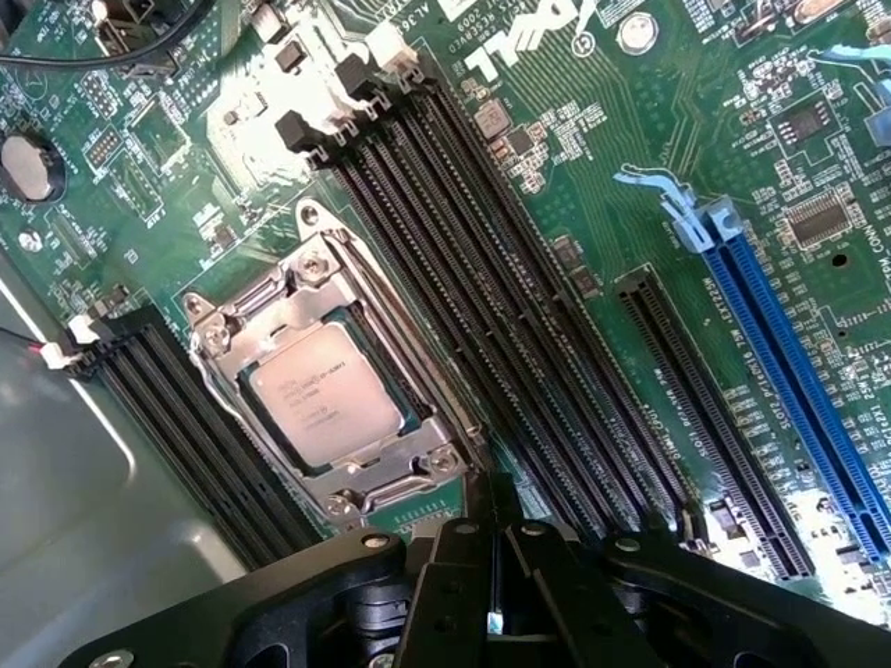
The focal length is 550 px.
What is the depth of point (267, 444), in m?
0.190
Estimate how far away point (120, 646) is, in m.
0.074
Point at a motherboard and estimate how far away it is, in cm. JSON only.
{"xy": [585, 181], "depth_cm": 13.3}
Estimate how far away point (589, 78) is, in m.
0.124
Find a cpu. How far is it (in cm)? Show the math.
Position in the image: (329, 393)
Edges: (288, 344), (361, 448)
Apparent size = sqrt((361 - 288)^2 + (448 - 344)^2) = 127 px
True size ≈ 4.0 cm
Distance = focal length * true size / apparent size = 550 * 4.0 / 127 = 17.3 cm
